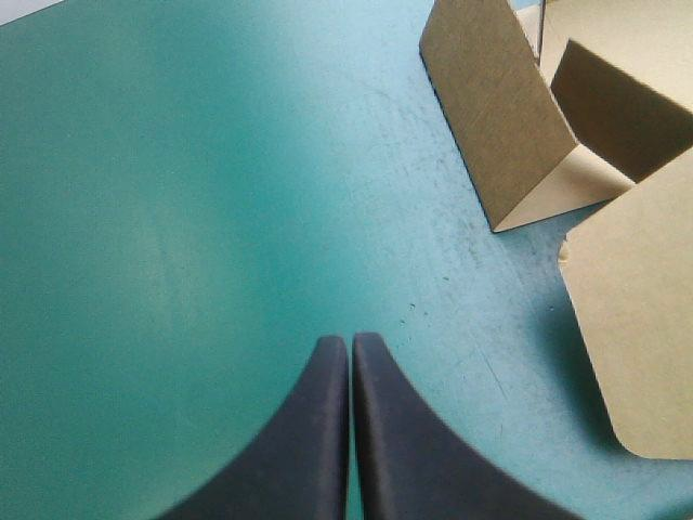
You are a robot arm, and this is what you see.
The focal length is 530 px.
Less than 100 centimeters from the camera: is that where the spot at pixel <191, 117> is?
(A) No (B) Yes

(B)

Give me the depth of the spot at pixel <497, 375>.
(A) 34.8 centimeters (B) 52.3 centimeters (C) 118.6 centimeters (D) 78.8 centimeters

(A)

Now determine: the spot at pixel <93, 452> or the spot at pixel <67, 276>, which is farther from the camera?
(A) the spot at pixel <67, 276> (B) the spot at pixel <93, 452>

(A)

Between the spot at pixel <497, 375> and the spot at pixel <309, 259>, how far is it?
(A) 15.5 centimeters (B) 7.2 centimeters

(A)

